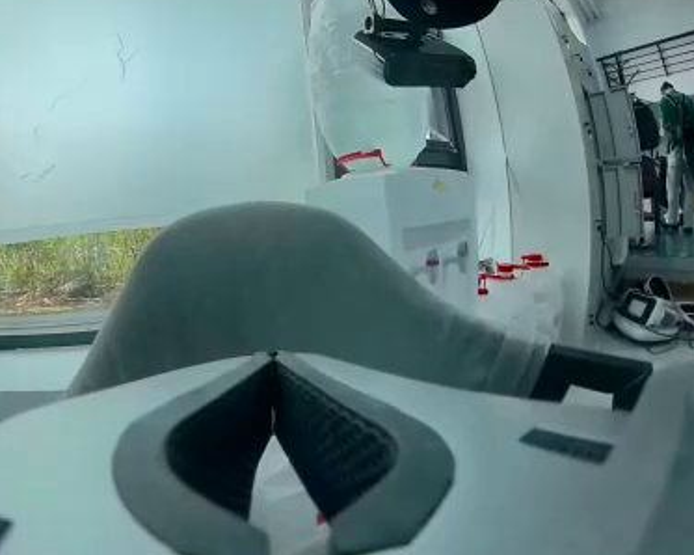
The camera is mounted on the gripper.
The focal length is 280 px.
Ranking the point at 514,190 and the point at 419,241 by depth, the farther comes out as the point at 514,190.
Of the point at 484,77 and the point at 97,345, the one sitting further away is the point at 484,77.
From where the picture was taken, the point at 365,274 is about 33.1 cm away.
